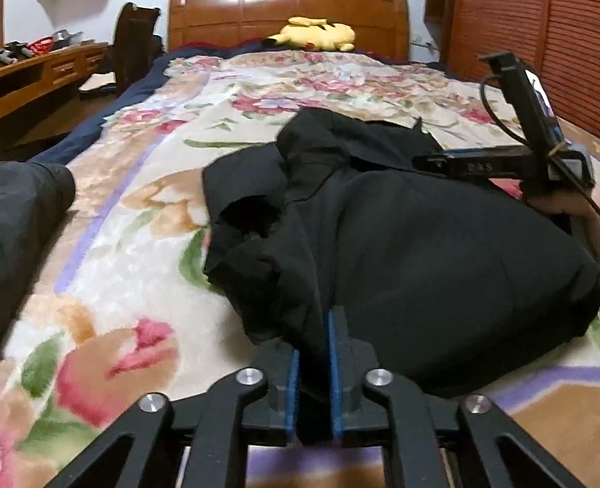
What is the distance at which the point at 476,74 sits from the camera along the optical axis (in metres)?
1.200

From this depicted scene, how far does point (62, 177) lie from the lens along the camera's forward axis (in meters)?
0.258

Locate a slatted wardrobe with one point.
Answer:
(581,20)

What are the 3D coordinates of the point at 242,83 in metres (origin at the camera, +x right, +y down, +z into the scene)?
(-0.166, -0.448, 0.813)

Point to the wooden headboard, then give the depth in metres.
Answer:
[288, 4], 1.394 metres

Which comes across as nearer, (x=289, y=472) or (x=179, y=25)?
(x=289, y=472)

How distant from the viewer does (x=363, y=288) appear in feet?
0.417

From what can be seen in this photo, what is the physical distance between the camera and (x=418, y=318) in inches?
4.61

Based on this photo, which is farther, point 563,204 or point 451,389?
point 563,204

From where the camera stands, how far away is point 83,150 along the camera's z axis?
0.448m

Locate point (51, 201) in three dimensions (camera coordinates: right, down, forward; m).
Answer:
(-0.238, -0.039, 0.236)

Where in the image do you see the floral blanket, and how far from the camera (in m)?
(117,263), 0.225 m

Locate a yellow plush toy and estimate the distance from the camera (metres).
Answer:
(317, 33), 1.349 metres

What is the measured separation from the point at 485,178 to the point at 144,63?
4.513 feet

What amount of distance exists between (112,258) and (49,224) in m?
0.090

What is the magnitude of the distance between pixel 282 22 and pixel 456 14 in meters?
0.939

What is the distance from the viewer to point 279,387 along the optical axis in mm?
78

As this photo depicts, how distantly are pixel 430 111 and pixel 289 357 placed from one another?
28.98 inches

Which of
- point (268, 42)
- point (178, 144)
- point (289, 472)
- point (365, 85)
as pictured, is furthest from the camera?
point (268, 42)

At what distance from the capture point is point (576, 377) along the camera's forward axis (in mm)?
127

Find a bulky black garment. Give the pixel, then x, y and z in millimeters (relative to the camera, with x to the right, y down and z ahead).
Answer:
(427,247), at (58, 2, 137)

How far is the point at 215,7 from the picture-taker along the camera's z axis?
1342 mm
